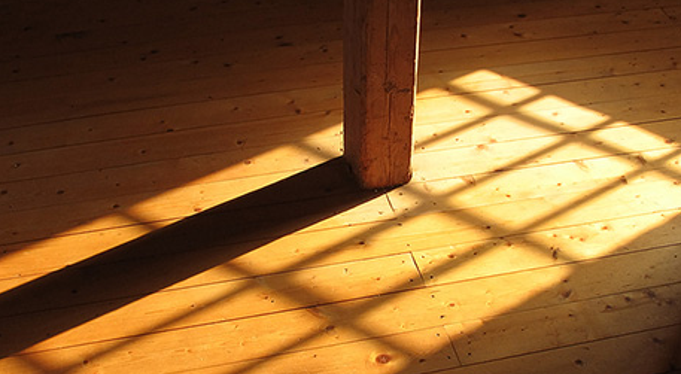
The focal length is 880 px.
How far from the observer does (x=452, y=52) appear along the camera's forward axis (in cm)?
341

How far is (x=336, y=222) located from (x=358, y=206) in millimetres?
104

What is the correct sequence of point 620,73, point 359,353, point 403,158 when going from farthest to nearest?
1. point 620,73
2. point 403,158
3. point 359,353

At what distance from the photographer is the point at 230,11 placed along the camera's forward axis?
3.69 meters

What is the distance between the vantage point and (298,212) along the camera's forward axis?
266 cm

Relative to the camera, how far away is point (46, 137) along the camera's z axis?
297cm

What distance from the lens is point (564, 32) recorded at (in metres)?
3.56

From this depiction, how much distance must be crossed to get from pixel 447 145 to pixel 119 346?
1.26 metres

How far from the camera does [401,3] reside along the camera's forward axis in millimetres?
2376

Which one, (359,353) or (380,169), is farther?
(380,169)

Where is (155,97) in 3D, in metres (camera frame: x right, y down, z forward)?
(-0.65, -0.32, 3.17)

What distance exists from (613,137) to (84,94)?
1.86 metres

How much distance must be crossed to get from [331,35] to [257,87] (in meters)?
0.47

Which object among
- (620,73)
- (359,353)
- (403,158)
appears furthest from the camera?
(620,73)

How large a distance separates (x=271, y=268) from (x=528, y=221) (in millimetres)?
779

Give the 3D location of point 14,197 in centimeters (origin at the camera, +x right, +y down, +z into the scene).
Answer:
(-99, 3, 273)

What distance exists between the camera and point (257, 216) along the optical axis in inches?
104

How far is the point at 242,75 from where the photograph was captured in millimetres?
3291

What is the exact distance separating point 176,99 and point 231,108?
0.21 meters

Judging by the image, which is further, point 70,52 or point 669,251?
point 70,52

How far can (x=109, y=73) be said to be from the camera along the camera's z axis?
10.8 ft

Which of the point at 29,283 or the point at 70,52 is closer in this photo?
the point at 29,283

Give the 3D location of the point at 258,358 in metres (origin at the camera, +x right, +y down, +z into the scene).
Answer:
(-0.20, 0.43, 2.21)
